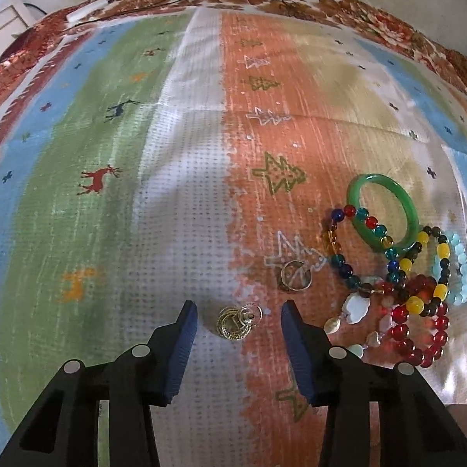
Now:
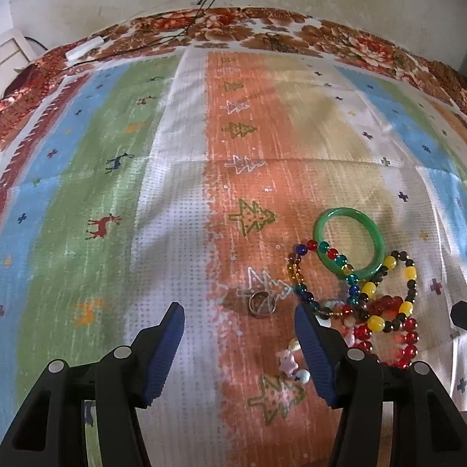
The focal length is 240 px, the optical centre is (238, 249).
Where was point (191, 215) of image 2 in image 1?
[208, 167]
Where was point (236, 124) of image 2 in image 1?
[257, 78]
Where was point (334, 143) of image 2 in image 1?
[362, 108]
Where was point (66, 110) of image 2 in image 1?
[64, 65]
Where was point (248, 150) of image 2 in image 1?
[272, 104]
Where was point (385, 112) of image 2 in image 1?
[408, 88]
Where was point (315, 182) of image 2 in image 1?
[346, 144]
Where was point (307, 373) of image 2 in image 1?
hidden
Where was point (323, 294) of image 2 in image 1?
[359, 268]
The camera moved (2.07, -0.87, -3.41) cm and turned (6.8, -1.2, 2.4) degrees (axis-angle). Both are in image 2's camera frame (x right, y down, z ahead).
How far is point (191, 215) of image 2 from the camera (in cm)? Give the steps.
Match in image 1: (208, 167)
Lens distortion: small
With the camera's turn undone = (208, 167) rotated by (-6.8, 1.2, -2.4) degrees = (211, 199)
Parallax in x = 211 - 191 = 20 px
Pixels from centre = 211 - 238 = -27 px
Depth = (focal length · move right - pixels from centre · move ahead) / parallax = (240 · 2.07 - (-27) · (-3.41)) / 20 = (496.8 - 92.07) / 20 = 404.73 / 20 = 20.2 cm
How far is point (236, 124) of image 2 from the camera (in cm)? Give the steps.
Match in image 1: (257, 78)
Lens distortion: too large to triangulate
Estimated depth ≈ 27.6 cm
